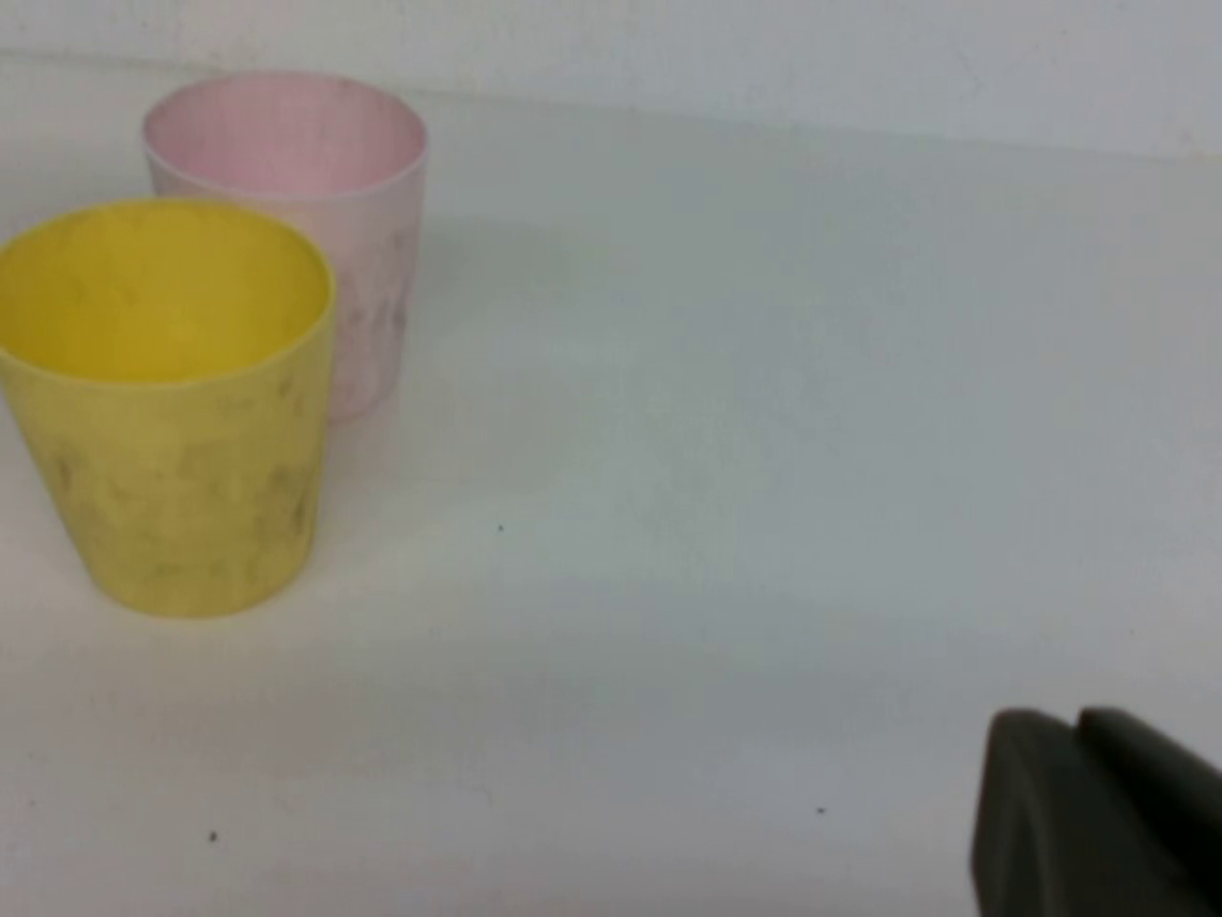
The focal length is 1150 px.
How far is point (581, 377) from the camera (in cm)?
39.3
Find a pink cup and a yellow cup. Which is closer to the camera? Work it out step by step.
Pink cup: pixel (319, 151), depth ≈ 35.4 cm
Yellow cup: pixel (167, 325), depth ≈ 29.8 cm
Comparison: 29.8 < 35.4
Closer: yellow cup
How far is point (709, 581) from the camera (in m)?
0.327
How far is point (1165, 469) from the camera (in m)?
0.389
